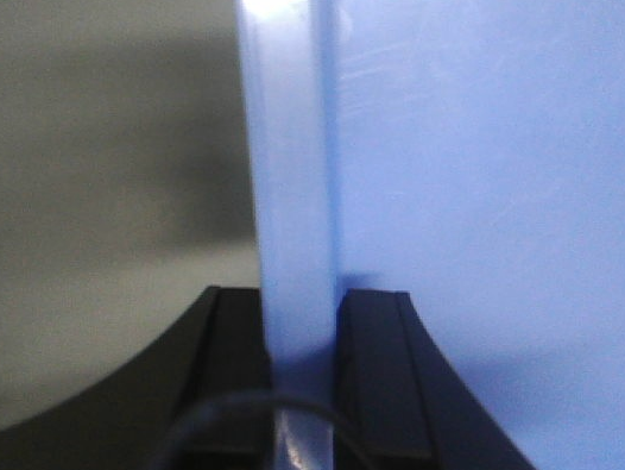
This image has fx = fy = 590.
(1) I'd like the distance from the camera to the spot at 530,317. Use cm.
Solution: 14.9
(2) Is the spot at 221,465 at a shallower depth than the spot at 567,160?
Solution: Yes
(3) What's the camera depth reading for the spot at 553,317? Use cm.
Solution: 15.0
(4) The spot at 304,245 closer than 4 centimeters to the lens?
Solution: No
(5) Hey, which is nearer the camera, the spot at 309,190 or the spot at 499,451?
Solution: spot at 499,451
(6) Please compute the straight-line distance between the spot at 530,317 and the spot at 309,190. Use cm.
Solution: 8.1
(7) How much distance lies between the spot at 221,465 and the spot at 553,317, point to point? Use cm.
Solution: 10.5
